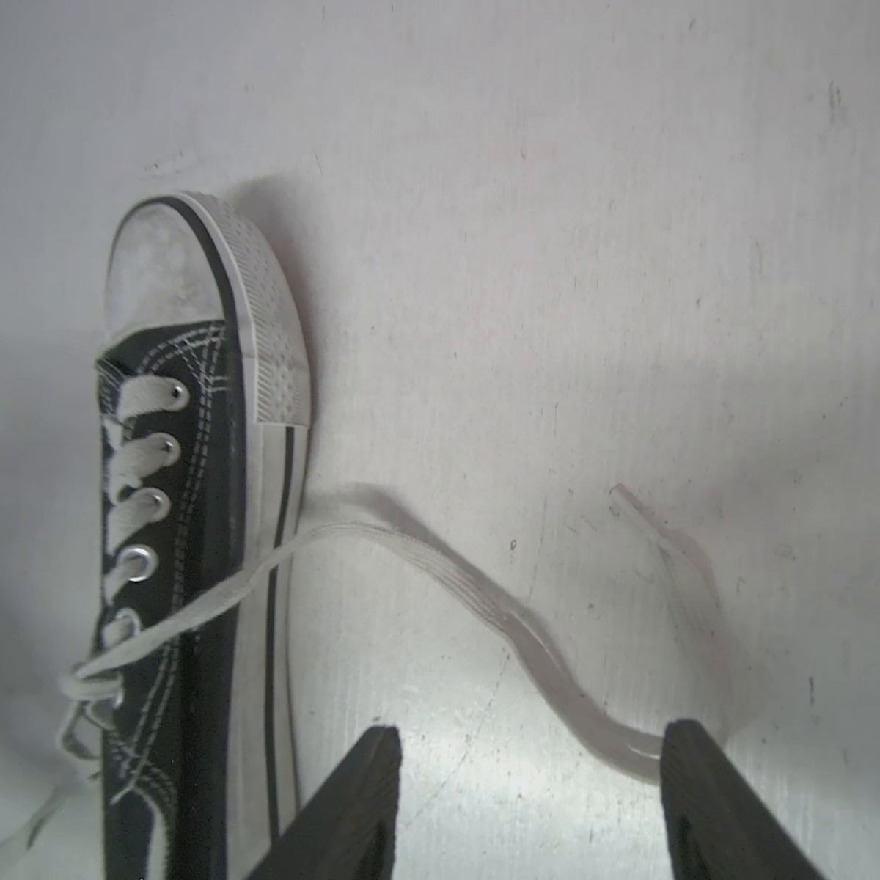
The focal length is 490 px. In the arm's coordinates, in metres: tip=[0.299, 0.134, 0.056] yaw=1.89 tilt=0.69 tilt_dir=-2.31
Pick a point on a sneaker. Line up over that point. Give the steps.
Sneaker: pixel (202, 364)
Spot straight below the gripper: (565, 670)
Error right in the image: about -0.113 m
Error up in the image: about 0.085 m
Image right, in the arm's axes = (cos(yaw), sin(yaw)) = (cos(1.89), sin(1.89)) = (-0.314, 0.949)
Image up, in the arm's axes = (-sin(yaw), cos(yaw)) = (-0.949, -0.314)
Move = error right * image right + error up * image up = -0.113 * (-0.314, 0.949) + 0.085 * (-0.949, -0.314) = (-0.045, -0.134) m
Target = tip + move = (0.299, 0.134) + (-0.045, -0.134) = (0.254, 0.000) m
Distance to move = sqrt((-0.045)^2 + (-0.134)^2) = 0.141 m
Lined up before the move (within 0.02 m)? 0.141 >= 0.02, so no
